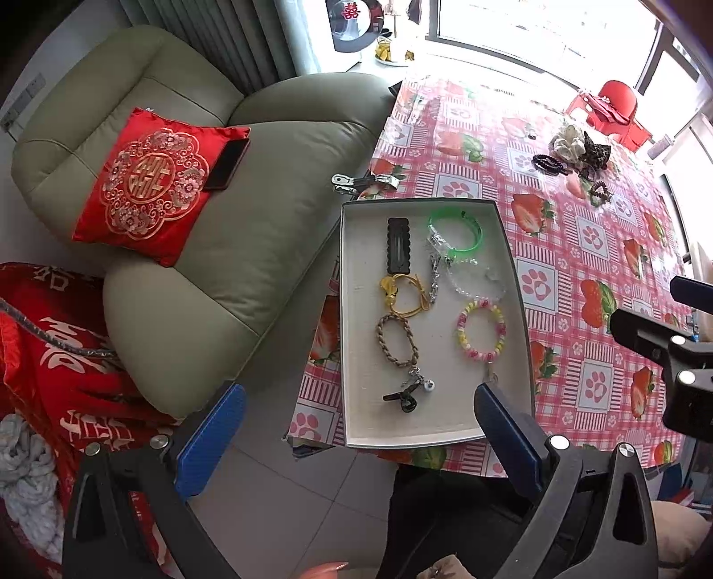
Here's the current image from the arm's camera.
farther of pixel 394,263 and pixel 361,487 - Pixel 361,487.
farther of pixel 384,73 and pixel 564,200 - Pixel 384,73.
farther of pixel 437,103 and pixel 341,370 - Pixel 437,103.
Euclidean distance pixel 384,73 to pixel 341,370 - 2.067 m.
